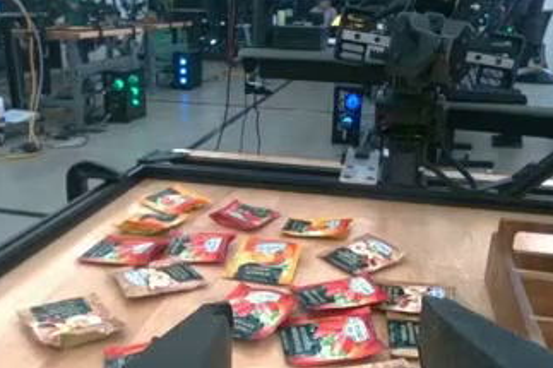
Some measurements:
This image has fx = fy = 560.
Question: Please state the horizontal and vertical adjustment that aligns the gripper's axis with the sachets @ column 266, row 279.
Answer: Left 1.5 cm / down 17.6 cm

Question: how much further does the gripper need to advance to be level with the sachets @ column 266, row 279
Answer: 36.7 cm

